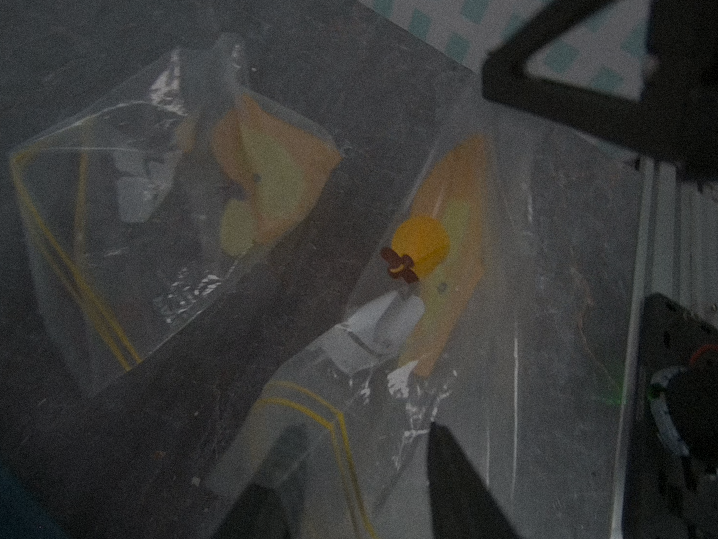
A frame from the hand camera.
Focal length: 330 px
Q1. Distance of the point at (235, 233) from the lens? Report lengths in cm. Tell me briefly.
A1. 24.4 centimeters or so.

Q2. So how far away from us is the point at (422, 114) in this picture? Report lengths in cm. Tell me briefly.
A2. It's about 34.9 centimeters away.

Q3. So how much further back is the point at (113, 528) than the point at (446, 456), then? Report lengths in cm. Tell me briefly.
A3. 8.5 centimeters behind.

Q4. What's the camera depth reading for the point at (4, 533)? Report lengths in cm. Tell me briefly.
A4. 15.5 centimeters or so.

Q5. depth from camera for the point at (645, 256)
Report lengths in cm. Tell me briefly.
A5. 32.7 centimeters from the camera.

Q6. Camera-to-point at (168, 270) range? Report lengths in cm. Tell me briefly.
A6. 22.3 centimeters, roughly.

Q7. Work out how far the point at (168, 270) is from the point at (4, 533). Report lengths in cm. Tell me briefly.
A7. I'd say 13.5 centimeters.

